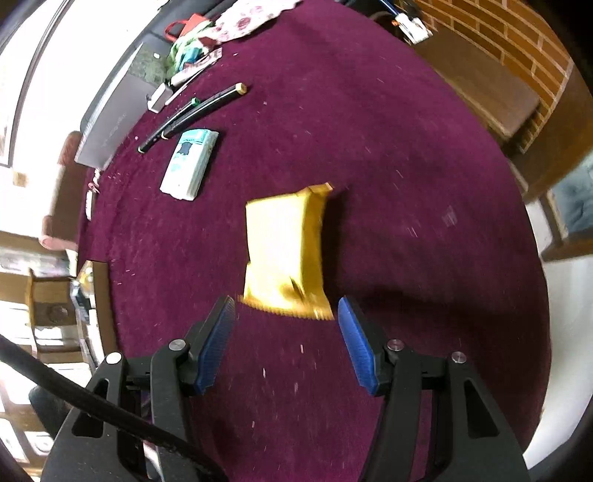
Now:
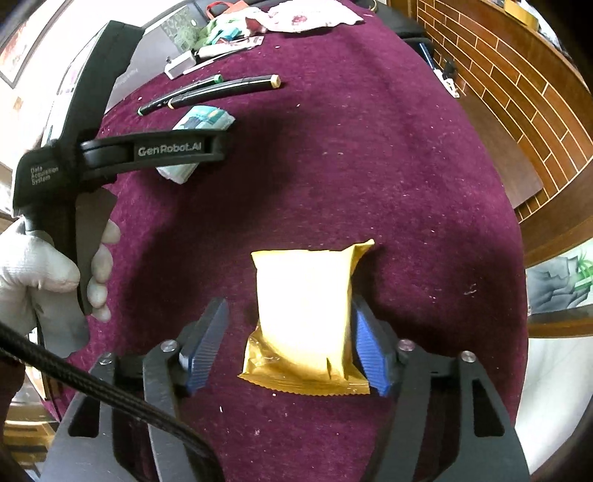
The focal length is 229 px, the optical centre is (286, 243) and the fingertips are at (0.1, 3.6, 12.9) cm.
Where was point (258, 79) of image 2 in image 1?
[226, 92]
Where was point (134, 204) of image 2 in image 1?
[161, 226]
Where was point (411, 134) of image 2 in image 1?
[363, 93]
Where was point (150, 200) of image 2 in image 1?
[173, 219]
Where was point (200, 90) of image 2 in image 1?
[184, 116]
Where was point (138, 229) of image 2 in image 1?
[171, 244]
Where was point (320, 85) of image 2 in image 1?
[279, 76]
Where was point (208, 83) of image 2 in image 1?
[189, 108]
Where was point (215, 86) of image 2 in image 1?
[195, 109]
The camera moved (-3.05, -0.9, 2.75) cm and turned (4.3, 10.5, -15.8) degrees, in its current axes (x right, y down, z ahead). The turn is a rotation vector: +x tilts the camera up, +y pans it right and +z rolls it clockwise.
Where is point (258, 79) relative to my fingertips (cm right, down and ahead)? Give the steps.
In image 1: (226, 92)
Lens distortion: too large to triangulate
Depth by eye ≈ 18.2 cm
Right of the camera ≈ -2.8 cm
Down from the camera ≈ -16.2 cm
From the fingertips = (right, down, depth) - fingertips = (-2.8, -16.2, 18.2) - (0.1, 3.6, 12.9) = (-2.9, -19.8, 5.3) cm
Between the fingers? no
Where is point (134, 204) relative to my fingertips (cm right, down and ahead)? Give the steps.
In image 1: (161, 226)
Lens distortion: too large to triangulate
Depth by eye ≈ 19.3 cm
Right of the camera ≈ -15.5 cm
Down from the camera ≈ -4.0 cm
From the fingertips = (right, down, depth) - fingertips = (-15.5, -4.0, 19.3) - (0.1, 3.6, 12.9) = (-15.6, -7.6, 6.4) cm
Between the fingers? no
